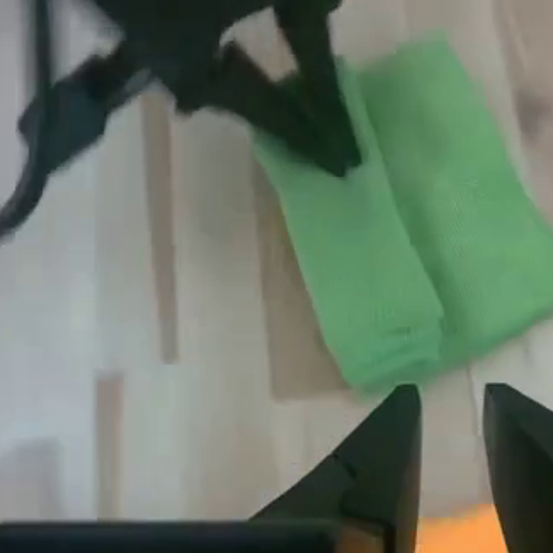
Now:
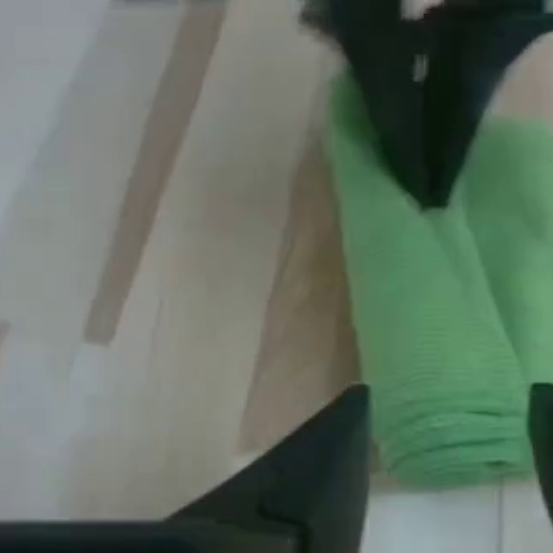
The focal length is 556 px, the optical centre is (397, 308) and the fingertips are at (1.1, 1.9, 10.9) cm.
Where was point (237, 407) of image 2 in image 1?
[265, 377]
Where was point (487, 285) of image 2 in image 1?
[400, 219]
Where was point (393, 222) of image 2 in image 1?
[319, 198]
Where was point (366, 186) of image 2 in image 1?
[290, 182]
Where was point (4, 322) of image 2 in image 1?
[120, 371]
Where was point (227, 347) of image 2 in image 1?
[247, 337]
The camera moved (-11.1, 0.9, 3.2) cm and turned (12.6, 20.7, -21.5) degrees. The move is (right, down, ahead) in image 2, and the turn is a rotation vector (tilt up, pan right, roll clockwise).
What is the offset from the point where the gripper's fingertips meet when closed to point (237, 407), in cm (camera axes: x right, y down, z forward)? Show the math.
Match in image 1: (265, 377)
Lens distortion: small
Corrected for the turn = (265, 377) rotated by (-12.6, -20.7, 21.5) degrees = (-36, 419)
Parallax in x = -36 - 237 = -273 px
Pixels from centre = -36 - 397 = -433 px
Depth = (focal length · move right - pixels from centre · move ahead) / parallax = (556 · (-11.1) - (-433) · 3.2) / (-273) = (-6171.6 - (-1385.6)) / (-273) = -4786 / (-273) = 17.5 cm
Right of the camera = (x - centre x) · depth / focal length = (237 - 397) · 17.5 / 556 = -5.0 cm
Down from the camera = (y - centre y) · depth / focal length = (407 - 308) · 17.5 / 556 = 3.1 cm
Offset = (right, down, depth) - fingertips = (-5.0, 3.1, 17.5) - (1.1, 1.9, 10.9) = (-6.1, 1.2, 6.6) cm
Between the fingers? no
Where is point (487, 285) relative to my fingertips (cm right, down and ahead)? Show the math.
Match in image 1: (400, 219)
Lens distortion: small
Corrected for the turn = (400, 219) rotated by (-12.6, -20.7, 21.5) degrees = (207, 308)
Parallax in x = 207 - 487 = -280 px
Pixels from centre = 207 - 397 = -190 px
Depth = (focal length · move right - pixels from centre · move ahead) / parallax = (556 · (-11.1) - (-190) · 3.2) / (-280) = (-6171.6 - (-608)) / (-280) = -5563.6 / (-280) = 19.9 cm
Right of the camera = (x - centre x) · depth / focal length = (487 - 397) · 19.9 / 556 = 3.2 cm
Down from the camera = (y - centre y) · depth / focal length = (285 - 308) · 19.9 / 556 = -0.8 cm
Offset = (right, down, depth) - fingertips = (3.2, -0.8, 19.9) - (1.1, 1.9, 10.9) = (2.1, -2.7, 9.0) cm
Between the fingers? no
